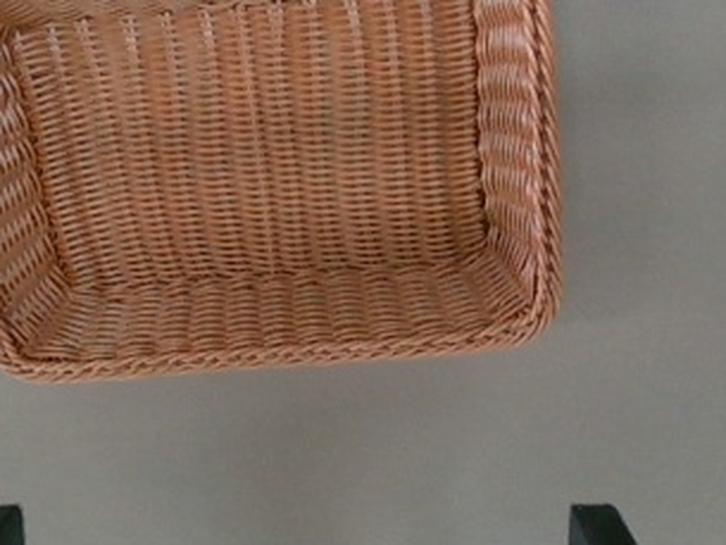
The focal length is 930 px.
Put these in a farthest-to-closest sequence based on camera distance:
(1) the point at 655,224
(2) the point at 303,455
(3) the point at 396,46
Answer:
(2) the point at 303,455
(1) the point at 655,224
(3) the point at 396,46

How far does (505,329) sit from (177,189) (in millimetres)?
217

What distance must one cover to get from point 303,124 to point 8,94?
0.577 feet

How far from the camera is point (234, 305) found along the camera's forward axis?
1.872ft

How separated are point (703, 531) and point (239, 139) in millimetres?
421

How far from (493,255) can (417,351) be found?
0.255 feet

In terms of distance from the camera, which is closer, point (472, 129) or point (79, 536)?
point (472, 129)

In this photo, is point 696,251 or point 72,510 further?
point 72,510

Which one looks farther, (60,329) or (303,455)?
(303,455)

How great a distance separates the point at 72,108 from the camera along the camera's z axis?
21.70 inches

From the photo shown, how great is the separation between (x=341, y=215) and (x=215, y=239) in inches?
3.20

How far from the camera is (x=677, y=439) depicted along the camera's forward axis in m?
0.637

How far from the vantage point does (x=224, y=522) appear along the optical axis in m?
0.662

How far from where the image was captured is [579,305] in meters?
0.600

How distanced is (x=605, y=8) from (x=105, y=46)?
11.67 inches

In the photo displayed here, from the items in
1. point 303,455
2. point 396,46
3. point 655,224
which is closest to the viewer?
point 396,46

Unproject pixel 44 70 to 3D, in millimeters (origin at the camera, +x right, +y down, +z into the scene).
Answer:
(-191, -122, 542)

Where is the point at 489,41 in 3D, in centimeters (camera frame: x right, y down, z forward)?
(7.2, -13.2, 51.5)

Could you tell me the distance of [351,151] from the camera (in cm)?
55.7

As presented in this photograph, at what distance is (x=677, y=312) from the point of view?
1.975ft

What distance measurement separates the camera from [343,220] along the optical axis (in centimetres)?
57.2

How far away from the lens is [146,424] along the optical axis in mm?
633

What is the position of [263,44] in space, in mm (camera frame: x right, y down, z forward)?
(-59, -135, 534)
